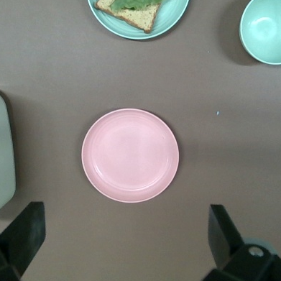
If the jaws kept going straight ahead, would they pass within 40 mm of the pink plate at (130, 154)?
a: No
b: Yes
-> a
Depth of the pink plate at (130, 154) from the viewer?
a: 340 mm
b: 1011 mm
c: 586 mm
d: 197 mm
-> c
